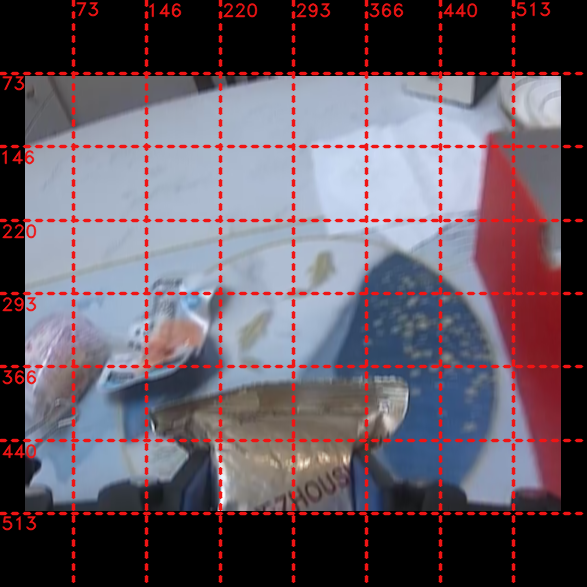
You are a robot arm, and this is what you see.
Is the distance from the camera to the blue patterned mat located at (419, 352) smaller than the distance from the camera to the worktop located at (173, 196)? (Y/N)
Y
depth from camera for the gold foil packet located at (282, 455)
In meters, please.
~0.134 metres
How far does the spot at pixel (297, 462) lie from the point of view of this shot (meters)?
~0.132 metres
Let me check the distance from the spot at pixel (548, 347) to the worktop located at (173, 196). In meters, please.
~0.365 metres
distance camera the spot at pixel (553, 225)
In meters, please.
~0.329 metres
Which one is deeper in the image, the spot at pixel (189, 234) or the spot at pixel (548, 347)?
the spot at pixel (189, 234)
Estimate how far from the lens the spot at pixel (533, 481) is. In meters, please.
~0.243 metres
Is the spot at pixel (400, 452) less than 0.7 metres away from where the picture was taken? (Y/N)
Y
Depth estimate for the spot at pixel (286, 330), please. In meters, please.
~0.344 metres
